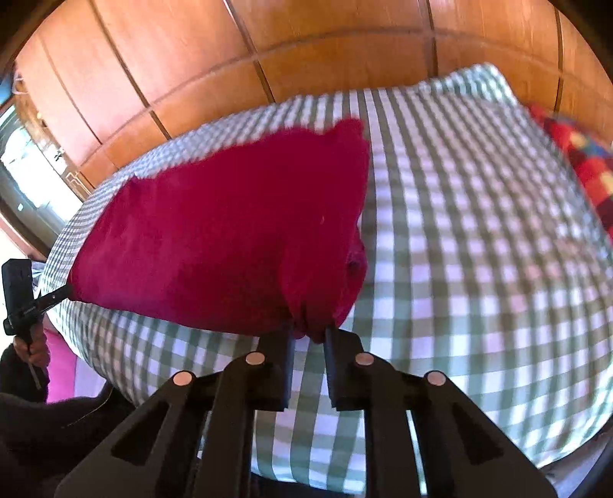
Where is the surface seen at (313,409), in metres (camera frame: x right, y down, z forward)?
(0.005, 0.103, 0.133)

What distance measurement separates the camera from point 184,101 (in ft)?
1.666

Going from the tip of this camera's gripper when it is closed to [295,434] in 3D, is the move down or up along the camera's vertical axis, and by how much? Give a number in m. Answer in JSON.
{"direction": "down", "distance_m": 0.084}

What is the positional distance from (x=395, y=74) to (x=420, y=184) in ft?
1.187

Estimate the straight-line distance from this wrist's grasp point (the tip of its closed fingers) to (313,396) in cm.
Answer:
5.9

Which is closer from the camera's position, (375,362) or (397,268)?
(375,362)

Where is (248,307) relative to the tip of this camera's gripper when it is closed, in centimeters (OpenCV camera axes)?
(-4.1, -0.1, 2.8)

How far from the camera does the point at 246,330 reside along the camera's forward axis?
158 mm

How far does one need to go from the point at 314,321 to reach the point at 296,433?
85mm

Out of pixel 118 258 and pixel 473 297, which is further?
pixel 118 258

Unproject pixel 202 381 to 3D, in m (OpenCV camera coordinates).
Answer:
(-0.037, 0.045, 0.069)

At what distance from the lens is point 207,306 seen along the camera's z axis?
164 mm

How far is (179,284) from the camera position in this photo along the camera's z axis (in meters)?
0.174

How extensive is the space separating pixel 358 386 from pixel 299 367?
94 mm

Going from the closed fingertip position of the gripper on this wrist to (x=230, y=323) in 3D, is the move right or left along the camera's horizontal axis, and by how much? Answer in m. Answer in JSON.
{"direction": "left", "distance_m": 0.055}

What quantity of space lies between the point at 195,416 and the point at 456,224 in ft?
0.760

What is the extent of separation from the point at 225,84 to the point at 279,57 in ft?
0.543

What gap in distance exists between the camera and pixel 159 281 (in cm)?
18.4

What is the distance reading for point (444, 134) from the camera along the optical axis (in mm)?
267

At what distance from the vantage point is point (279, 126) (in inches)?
14.93

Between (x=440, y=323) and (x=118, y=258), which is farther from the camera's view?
(x=118, y=258)

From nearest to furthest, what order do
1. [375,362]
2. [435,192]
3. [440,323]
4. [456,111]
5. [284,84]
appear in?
[375,362]
[440,323]
[435,192]
[456,111]
[284,84]

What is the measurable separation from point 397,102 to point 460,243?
320 mm

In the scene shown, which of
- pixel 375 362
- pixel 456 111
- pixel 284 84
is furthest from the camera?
pixel 284 84

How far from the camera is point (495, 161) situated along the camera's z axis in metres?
0.215

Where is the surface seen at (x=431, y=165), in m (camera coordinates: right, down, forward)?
(0.148, -0.106, 0.234)

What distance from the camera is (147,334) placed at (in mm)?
196
